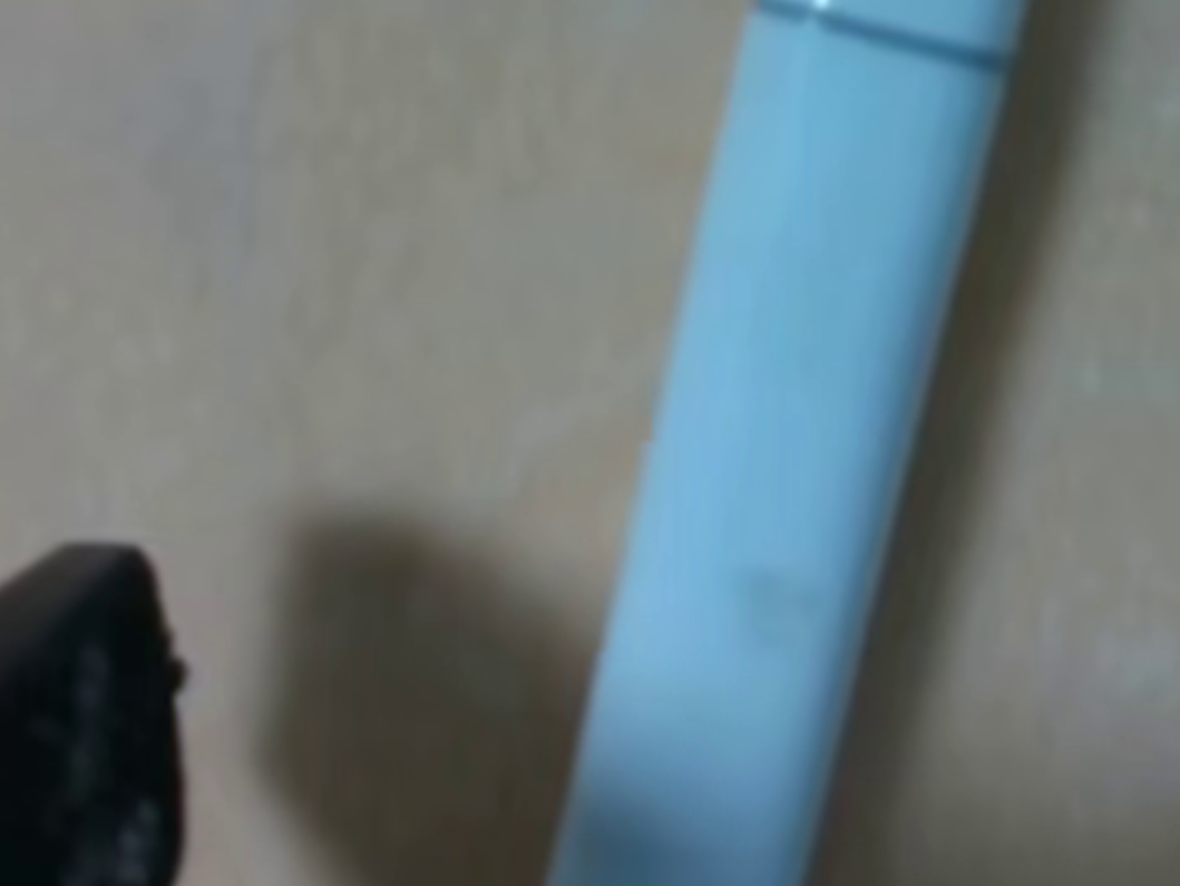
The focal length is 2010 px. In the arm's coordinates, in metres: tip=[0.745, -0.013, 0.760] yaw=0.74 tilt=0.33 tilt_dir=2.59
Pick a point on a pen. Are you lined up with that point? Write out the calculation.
Pen: pixel (837, 235)
Going straight down, the gripper lands at: (943, 653)
Offset right in the image ≈ -0.005 m
Offset up in the image ≈ 0.029 m
Image right, in the arm's axes = (cos(yaw), sin(yaw)) = (cos(0.74), sin(0.74)) = (0.738, 0.674)
Image up, in the arm's axes = (-sin(yaw), cos(yaw)) = (-0.674, 0.738)
Move = offset right · image right + offset up · image up = -0.005 · (0.738, 0.674) + 0.029 · (-0.674, 0.738) = (-0.023, 0.018) m
New position = tip + move = (0.745, -0.013) + (-0.023, 0.018) = (0.722, 0.005) m
Distance to move = √((-0.023)² + 0.018²) = 0.029 m
Lined up (within 0.02 m)? 0.029 ≥ 0.02, so no
